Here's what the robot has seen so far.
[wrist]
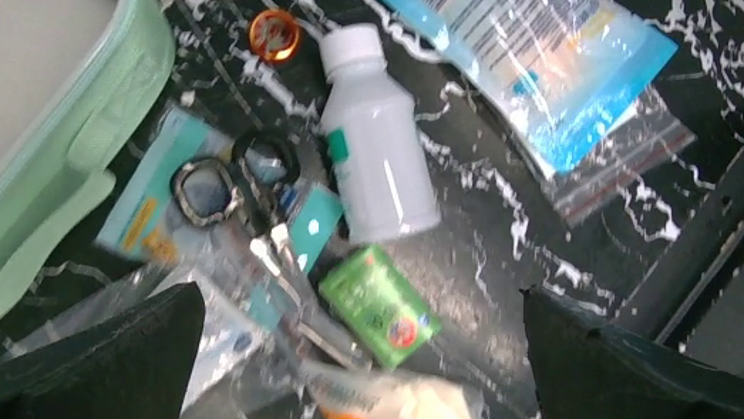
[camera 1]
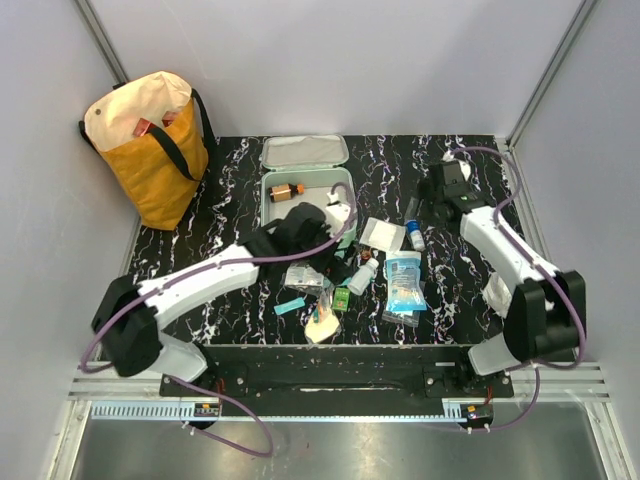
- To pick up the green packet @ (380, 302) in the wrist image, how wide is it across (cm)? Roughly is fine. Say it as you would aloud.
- four centimetres
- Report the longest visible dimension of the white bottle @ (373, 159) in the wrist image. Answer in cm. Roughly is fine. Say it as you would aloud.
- ten centimetres
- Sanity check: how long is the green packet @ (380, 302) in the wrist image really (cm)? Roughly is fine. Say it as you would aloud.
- six centimetres
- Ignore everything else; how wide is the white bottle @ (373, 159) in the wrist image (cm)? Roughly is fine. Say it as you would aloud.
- four centimetres
